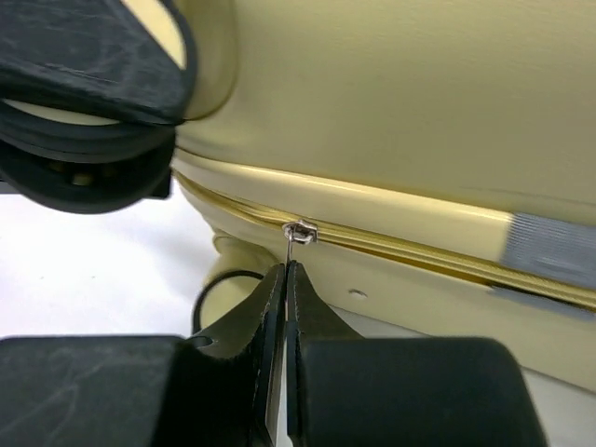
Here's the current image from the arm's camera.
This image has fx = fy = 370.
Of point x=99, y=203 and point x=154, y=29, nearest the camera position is point x=154, y=29.
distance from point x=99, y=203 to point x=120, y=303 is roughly 19.1 centimeters
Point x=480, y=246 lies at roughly 12.4 centimeters from the camera.
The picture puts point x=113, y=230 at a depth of 33.2 centimeters.
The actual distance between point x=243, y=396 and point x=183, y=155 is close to 12.9 centimeters.
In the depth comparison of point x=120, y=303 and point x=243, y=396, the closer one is point x=243, y=396.
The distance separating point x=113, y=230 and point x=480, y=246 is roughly 31.1 centimeters.
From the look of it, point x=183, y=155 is 16.0 centimeters from the camera.
